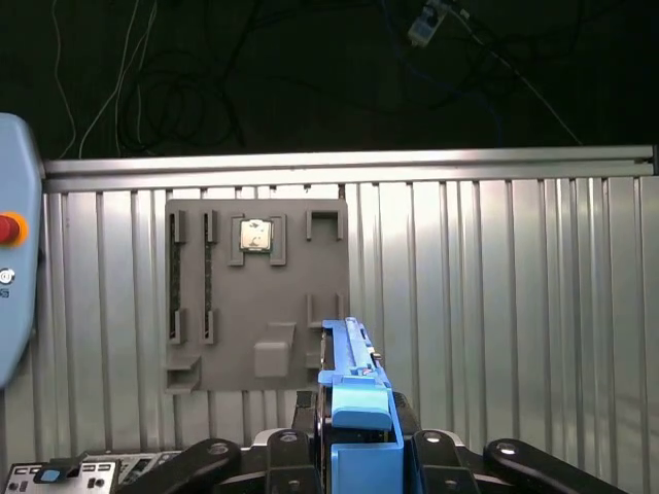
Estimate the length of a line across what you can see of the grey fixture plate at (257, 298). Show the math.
Actual size ≈ 21.8 cm
Opposite edges: (257, 200), (257, 390)
Size in the image = 390 - 200 = 190 px
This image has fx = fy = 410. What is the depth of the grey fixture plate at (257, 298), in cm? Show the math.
Distance = focal length · actual size / size in the image = 410 · 21.8 / 190 = 47.0 cm
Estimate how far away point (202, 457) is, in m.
0.100
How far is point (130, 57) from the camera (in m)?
1.289
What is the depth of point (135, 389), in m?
0.467
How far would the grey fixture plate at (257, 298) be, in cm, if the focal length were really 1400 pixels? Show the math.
Distance = focal length · actual size / size in the image = 1400 · 21.8 / 190 = 160.6 cm
